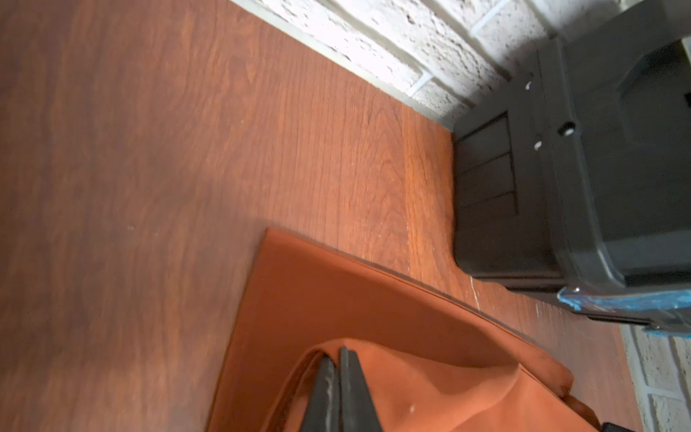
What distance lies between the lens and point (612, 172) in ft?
0.514

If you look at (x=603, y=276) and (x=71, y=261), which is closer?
(x=71, y=261)

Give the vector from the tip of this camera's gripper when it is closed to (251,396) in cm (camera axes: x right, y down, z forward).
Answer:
(-5.0, 4.0, 3.9)

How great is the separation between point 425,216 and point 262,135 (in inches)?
6.72

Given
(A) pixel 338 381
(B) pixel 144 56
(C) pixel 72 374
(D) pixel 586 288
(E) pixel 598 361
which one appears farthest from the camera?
(E) pixel 598 361

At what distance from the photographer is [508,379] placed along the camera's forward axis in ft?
0.817

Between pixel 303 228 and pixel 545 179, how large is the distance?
18.9 centimetres

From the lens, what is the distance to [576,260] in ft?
0.530

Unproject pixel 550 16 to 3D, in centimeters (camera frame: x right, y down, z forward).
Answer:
(18.6, -17.1, 21.5)

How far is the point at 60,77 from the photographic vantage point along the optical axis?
4.85 inches

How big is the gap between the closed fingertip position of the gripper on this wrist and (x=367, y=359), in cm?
9.4

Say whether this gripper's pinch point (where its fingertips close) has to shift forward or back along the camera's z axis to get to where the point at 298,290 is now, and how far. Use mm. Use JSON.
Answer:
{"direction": "forward", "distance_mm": 67}

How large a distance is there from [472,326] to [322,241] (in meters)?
0.180

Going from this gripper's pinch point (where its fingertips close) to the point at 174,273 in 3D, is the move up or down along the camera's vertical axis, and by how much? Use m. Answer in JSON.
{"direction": "up", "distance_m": 0.024}

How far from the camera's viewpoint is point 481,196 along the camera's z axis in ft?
0.789

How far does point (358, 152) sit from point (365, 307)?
0.126 metres

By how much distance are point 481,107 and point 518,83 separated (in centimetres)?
3.9

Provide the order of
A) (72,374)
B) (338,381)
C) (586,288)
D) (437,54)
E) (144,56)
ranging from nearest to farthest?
1. (338,381)
2. (72,374)
3. (144,56)
4. (586,288)
5. (437,54)

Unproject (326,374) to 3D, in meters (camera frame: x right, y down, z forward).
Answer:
(-0.004, 0.046, 0.078)

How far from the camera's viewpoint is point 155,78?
0.147m

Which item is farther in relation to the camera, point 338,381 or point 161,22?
point 161,22

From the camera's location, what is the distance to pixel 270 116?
18.3cm

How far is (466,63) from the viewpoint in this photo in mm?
253

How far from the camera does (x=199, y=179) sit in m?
0.148

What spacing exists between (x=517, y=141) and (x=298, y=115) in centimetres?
19.6

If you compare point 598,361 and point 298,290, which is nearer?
point 298,290

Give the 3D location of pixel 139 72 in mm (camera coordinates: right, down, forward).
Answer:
(-119, -82, 142)
